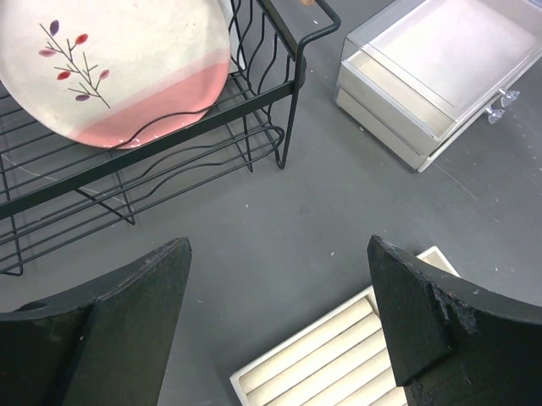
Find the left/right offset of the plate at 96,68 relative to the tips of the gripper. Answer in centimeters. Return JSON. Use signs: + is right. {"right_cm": -17.4}
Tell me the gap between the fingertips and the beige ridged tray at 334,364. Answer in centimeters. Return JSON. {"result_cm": 20.2}
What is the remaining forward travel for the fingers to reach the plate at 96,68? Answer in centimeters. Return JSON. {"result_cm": 21.8}
